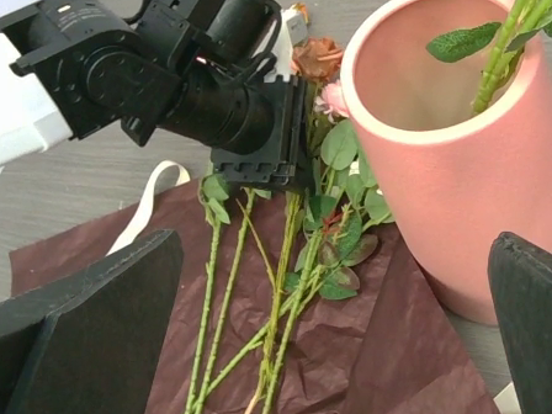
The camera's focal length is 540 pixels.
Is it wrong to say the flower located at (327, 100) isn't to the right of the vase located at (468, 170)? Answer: No.
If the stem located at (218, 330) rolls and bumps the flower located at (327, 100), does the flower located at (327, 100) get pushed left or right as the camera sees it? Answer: Right.
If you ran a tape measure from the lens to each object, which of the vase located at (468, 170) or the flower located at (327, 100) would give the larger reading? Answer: The flower.
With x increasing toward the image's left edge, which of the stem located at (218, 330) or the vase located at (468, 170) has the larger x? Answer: The stem.
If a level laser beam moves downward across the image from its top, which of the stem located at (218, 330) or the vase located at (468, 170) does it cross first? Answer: The vase.
